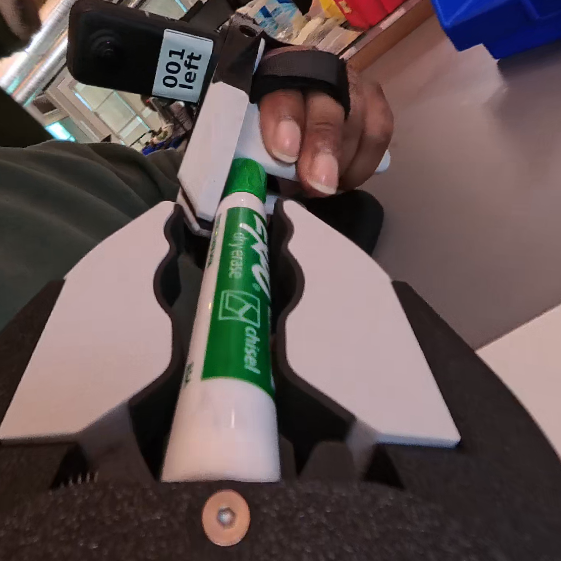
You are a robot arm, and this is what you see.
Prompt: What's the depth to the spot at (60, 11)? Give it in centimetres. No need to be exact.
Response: 419

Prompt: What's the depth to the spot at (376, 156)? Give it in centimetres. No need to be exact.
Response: 23

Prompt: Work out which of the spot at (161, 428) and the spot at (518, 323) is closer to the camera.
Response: spot at (161, 428)

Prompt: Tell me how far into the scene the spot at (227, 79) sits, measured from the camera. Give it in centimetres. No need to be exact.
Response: 15

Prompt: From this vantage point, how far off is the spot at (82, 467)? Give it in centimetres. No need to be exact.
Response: 6

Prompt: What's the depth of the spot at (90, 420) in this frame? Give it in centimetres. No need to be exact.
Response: 6

